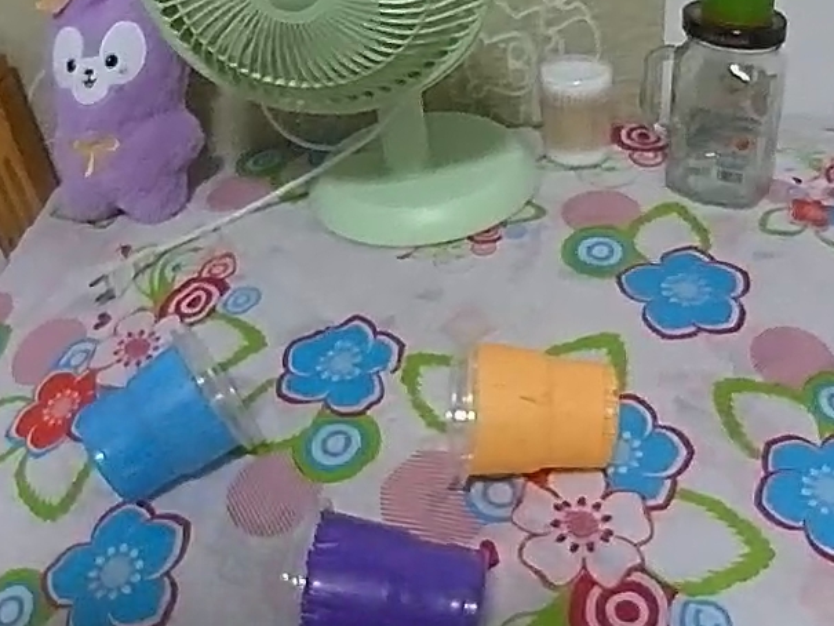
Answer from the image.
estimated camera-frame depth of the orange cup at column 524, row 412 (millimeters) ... 394
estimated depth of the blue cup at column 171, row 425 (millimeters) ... 409
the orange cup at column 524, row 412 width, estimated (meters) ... 0.08
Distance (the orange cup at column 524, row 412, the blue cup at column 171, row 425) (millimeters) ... 179
